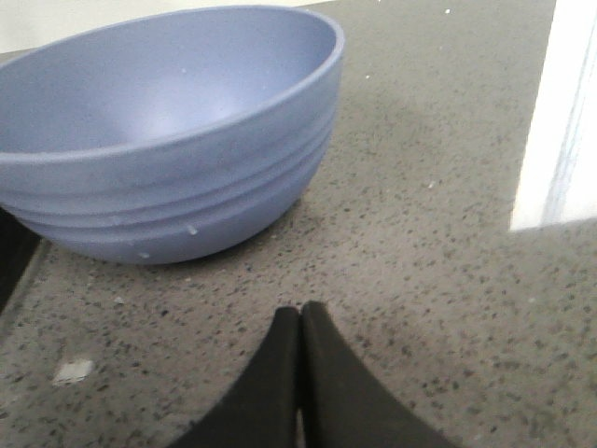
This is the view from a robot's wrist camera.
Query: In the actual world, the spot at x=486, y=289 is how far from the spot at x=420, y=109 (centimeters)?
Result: roughly 15cm
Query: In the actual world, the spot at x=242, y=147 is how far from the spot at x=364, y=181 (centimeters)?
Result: roughly 12cm
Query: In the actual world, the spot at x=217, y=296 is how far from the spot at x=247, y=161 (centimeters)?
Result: roughly 7cm
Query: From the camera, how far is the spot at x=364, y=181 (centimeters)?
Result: 23cm or so.
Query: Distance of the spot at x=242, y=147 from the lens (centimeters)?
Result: 12cm, roughly.
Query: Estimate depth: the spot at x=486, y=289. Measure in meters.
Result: The depth is 0.17m.
